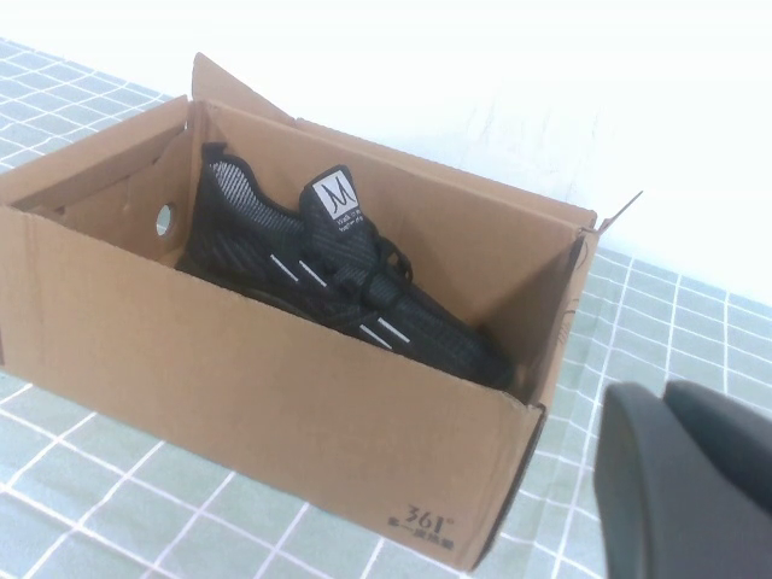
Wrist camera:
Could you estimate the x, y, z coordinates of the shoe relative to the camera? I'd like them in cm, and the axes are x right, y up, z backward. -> -4.4, 2.8, -50.4
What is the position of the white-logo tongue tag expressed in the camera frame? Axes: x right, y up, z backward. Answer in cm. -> -3.4, 7.9, -50.4
